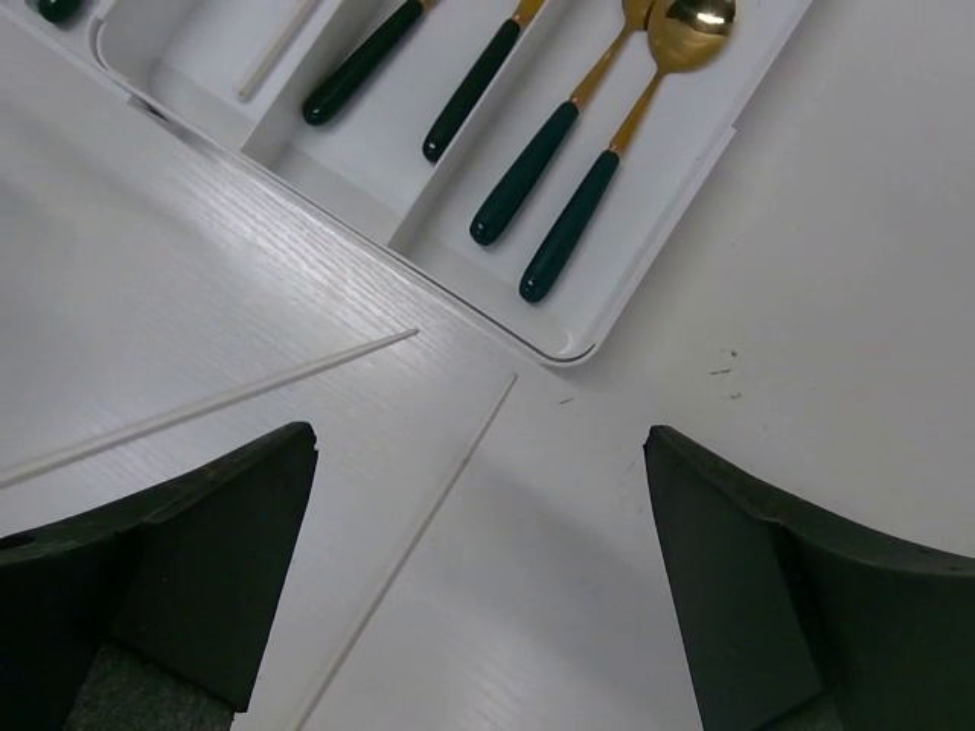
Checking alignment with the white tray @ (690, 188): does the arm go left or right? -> right
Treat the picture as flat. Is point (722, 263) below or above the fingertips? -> Above
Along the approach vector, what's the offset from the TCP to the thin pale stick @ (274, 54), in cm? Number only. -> 23.0
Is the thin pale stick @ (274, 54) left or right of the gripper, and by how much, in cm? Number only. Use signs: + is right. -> -11.0
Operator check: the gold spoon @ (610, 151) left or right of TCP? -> right
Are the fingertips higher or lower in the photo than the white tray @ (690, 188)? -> Lower
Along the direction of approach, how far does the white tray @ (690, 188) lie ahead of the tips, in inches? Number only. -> 6.2
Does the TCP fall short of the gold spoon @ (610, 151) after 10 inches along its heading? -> No
